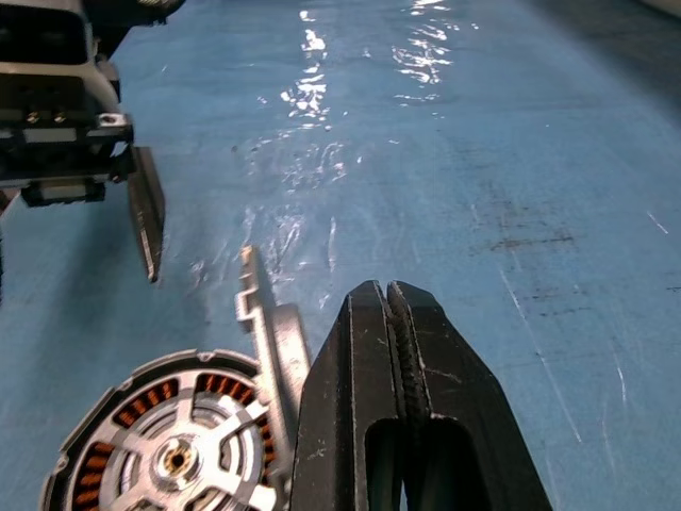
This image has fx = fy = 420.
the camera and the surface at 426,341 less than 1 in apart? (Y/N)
N
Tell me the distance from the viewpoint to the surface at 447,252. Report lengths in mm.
Maybe 270 mm.
